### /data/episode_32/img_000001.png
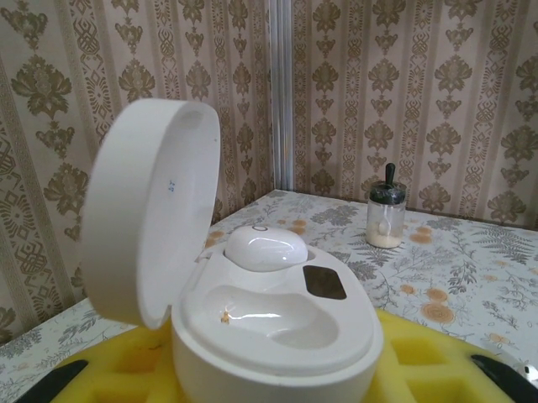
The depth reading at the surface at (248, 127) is 79.7 cm.
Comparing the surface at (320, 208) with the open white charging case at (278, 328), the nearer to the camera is the open white charging case at (278, 328).
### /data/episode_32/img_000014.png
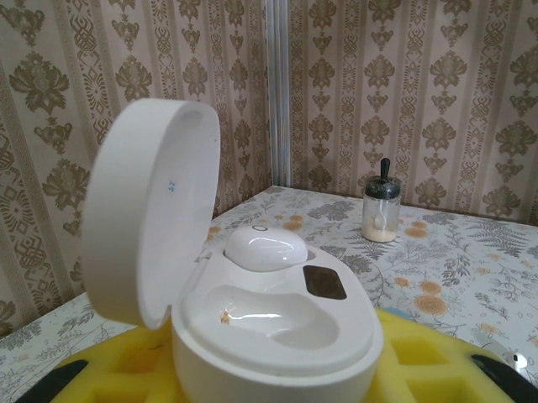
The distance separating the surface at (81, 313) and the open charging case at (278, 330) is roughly 47.9 cm.
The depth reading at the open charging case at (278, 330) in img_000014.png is 5.7 cm.
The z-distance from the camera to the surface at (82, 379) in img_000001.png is 5.5 cm.
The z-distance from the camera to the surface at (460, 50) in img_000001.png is 65.0 cm.
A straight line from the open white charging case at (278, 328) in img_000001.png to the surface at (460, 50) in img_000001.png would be 77.4 cm long.
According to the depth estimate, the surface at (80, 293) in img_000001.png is 48.7 cm from the camera.
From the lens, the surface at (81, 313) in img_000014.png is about 43.9 cm away.
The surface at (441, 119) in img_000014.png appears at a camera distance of 71.0 cm.
